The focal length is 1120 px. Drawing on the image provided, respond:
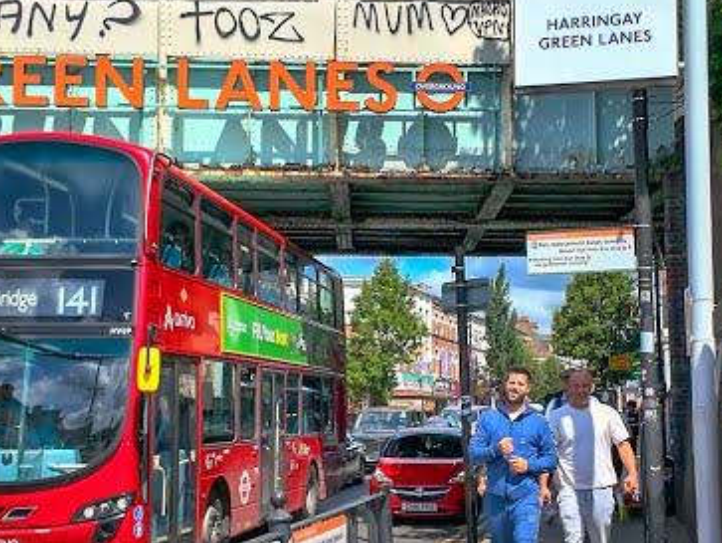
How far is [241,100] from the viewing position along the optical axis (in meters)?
16.6

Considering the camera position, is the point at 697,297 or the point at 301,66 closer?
the point at 697,297

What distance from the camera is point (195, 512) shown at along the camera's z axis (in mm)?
11280

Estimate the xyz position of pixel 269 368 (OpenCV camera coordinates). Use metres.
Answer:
(-1.20, 1.28, 14.74)

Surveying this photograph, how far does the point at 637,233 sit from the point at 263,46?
8.11 metres

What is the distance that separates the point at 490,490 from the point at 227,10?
10386 millimetres

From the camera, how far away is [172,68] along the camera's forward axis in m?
16.6

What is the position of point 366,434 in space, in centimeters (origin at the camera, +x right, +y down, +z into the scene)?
(16, 442, 3030)

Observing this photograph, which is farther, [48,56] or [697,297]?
[48,56]

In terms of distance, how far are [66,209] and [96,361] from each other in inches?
60.6

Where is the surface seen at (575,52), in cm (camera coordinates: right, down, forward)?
(182, -186, 959)

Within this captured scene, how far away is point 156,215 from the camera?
413 inches

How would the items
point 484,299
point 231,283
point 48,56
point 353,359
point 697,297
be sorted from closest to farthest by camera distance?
point 697,297 < point 484,299 < point 231,283 < point 48,56 < point 353,359

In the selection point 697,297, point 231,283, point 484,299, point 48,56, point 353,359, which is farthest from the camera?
point 353,359

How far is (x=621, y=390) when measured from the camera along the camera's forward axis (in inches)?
1201

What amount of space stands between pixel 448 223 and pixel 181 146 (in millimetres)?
6243

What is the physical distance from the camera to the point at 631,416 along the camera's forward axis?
24.3 metres

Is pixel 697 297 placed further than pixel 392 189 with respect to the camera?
No

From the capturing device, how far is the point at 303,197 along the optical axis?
19025 mm

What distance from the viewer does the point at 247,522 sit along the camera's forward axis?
13.4m

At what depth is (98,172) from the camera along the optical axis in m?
10.6

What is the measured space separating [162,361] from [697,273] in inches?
200

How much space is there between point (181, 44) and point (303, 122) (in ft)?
6.87
